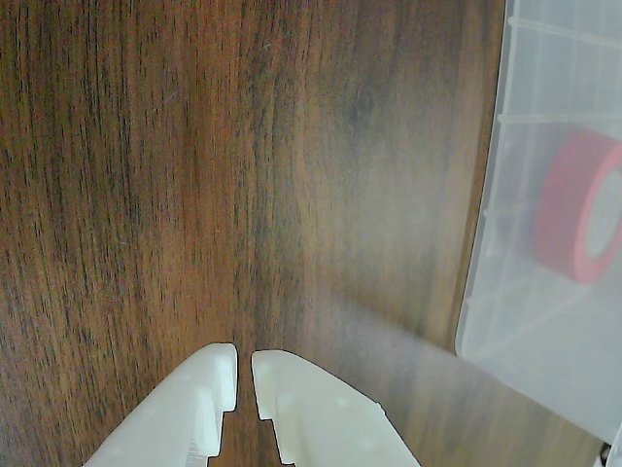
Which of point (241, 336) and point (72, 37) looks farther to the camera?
point (241, 336)

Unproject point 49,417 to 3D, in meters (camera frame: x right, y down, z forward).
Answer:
(-0.146, 0.106, 0.132)

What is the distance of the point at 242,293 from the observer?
152mm

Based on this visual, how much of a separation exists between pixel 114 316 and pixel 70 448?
92 mm

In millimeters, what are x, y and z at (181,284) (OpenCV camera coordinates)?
(-71, 30, 139)

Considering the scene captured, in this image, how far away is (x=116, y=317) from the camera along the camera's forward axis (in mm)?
132

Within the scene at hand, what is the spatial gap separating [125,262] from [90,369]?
0.07 metres

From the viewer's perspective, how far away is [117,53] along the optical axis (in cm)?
10.8

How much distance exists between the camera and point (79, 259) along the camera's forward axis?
0.396 feet

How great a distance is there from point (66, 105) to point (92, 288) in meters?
0.09

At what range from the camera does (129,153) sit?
118 mm

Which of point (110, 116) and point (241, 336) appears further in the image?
point (241, 336)

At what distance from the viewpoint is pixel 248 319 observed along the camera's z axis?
6.20 inches

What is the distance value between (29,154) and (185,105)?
71 millimetres

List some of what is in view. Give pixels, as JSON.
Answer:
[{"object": "tape", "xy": [569, 208]}, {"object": "box", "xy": [486, 322]}]

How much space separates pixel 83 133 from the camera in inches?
4.34

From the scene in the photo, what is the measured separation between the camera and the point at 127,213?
0.12 m
